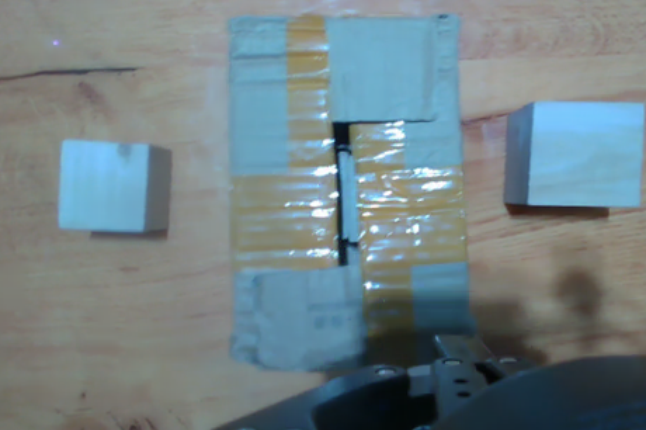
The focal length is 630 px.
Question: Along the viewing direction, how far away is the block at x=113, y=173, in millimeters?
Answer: 362 millimeters or so.

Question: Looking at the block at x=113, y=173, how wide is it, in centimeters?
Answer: Something like 6.1 centimeters.

